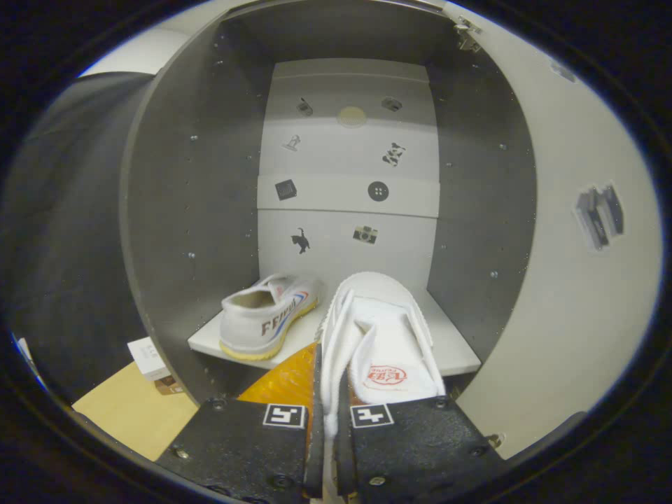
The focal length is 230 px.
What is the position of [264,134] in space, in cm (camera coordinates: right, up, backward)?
(-14.1, 27.5, -38.3)

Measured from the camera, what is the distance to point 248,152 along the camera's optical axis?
0.343m

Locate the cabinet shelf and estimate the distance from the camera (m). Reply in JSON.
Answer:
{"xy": [451, 350], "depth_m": 0.217}

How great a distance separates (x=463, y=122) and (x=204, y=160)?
37.8cm

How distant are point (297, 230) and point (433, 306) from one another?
294 millimetres

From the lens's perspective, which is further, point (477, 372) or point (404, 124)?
point (404, 124)

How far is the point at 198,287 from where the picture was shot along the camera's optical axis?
24.5cm

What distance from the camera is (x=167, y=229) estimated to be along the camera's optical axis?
0.615 ft

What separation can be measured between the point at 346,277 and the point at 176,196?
1.111 ft

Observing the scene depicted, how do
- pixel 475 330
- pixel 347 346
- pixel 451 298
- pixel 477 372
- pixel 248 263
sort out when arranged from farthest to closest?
1. pixel 248 263
2. pixel 451 298
3. pixel 475 330
4. pixel 477 372
5. pixel 347 346

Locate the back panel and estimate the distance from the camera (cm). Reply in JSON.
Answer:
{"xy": [346, 211], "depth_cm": 40.9}

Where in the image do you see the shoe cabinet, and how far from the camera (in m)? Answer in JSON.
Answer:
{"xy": [185, 211], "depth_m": 0.212}

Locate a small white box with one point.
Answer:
[149,359]

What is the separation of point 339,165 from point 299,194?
97 mm

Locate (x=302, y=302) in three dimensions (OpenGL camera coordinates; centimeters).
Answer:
(-4.1, -7.1, -27.2)

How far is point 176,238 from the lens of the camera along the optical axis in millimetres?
203

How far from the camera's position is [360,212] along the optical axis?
16.05 inches

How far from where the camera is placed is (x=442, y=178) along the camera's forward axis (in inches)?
14.60

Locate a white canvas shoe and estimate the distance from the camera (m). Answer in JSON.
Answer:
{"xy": [385, 343], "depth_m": 0.138}

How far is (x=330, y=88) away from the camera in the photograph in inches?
13.87

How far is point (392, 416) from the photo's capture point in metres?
0.057

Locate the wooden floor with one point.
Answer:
(133,413)

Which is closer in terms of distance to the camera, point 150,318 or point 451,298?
point 150,318
